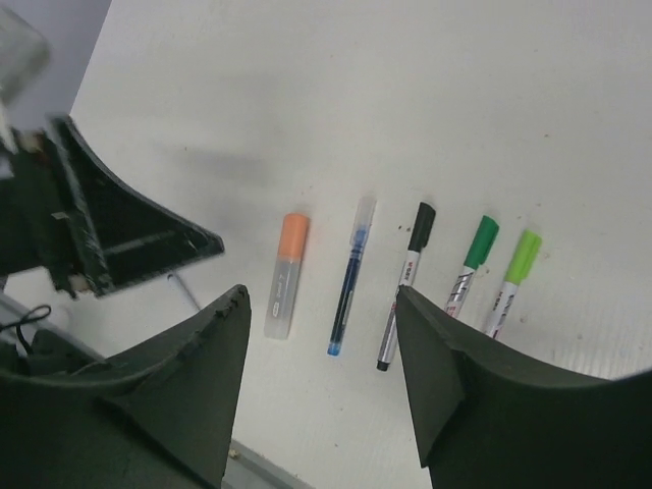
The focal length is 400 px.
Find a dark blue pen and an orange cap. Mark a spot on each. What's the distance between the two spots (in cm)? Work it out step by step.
Dark blue pen: pixel (368, 203), depth ≈ 36.0 cm
Orange cap: pixel (295, 223), depth ≈ 37.1 cm
Gap in the image plane ≈ 6.9 cm
Depth gap = 37.1 − 36.0 = 1.1 cm
Total distance = √(gap in the image plane² + depth gap²) = √(6.9² + 1.1²) = 7.0 cm
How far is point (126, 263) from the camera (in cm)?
23.5
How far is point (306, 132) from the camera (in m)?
0.409
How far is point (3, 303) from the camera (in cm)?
59.9
